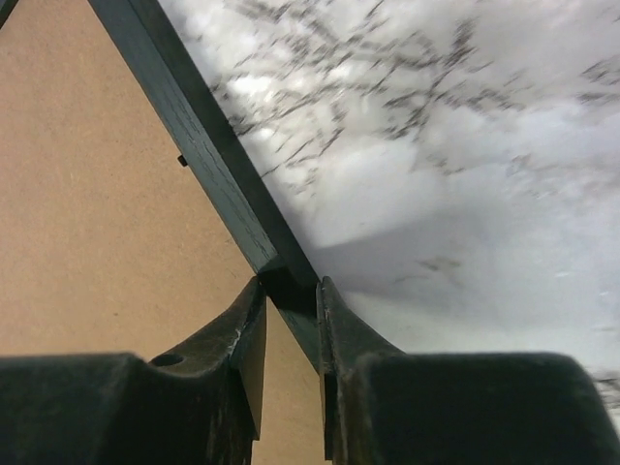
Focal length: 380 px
[request] How far is the black rail at pixel (208, 145) from where the picture was taken? Give it in meters. Tell me briefly.
[reply] 0.138 meters or so.
[request] Let me know the depth of the point at (551, 185). Give it in meters. Tell me briefly.
[reply] Around 0.112 meters.
[request] The point at (44, 262) or the point at (248, 418), which one's closer? Tell me briefly.
[reply] Should be the point at (248, 418).
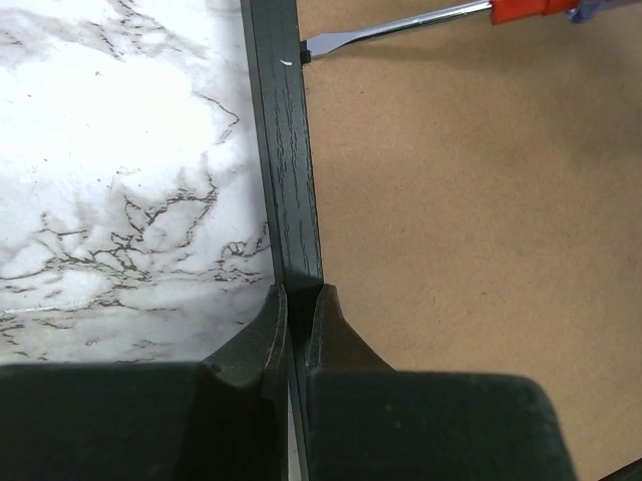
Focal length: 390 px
[request] How far is the blue-and-red flat-blade screwdriver at pixel (400, 24) from where the picture was taken? Give it in meters. Tell me briefly.
[reply] 0.151 meters or so.
[request] Let me know the depth of the point at (64, 266). Give it in meters. Tell me briefly.
[reply] Around 0.129 meters.
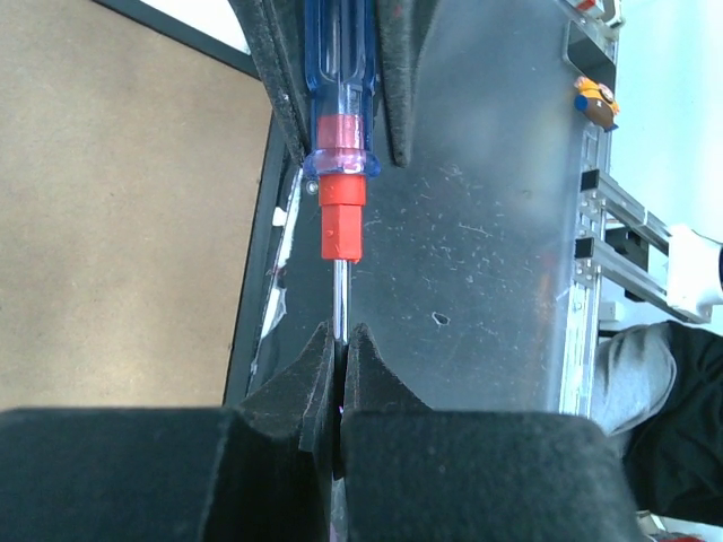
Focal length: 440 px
[request] How far is the panel at pixel (114, 203) from where the picture was taken? Give it in meters. Tell me briefly.
[reply] 0.295 meters or so.
[request] Let me know the depth of the red collar at pixel (341, 220). Give it in meters. Tell me briefly.
[reply] Around 0.115 meters.
